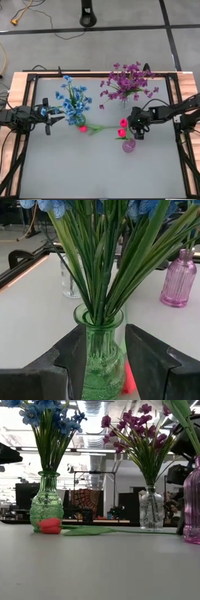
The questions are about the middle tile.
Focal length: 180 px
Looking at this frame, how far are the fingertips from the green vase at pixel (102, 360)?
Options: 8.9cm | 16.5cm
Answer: 8.9cm
